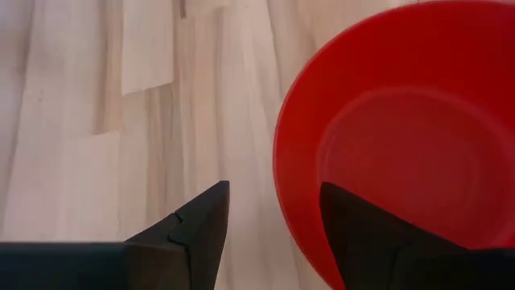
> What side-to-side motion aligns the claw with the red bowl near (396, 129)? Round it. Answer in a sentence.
The sideways correction needed to align the end effector with the red bowl near (396, 129) is 6cm to the right.
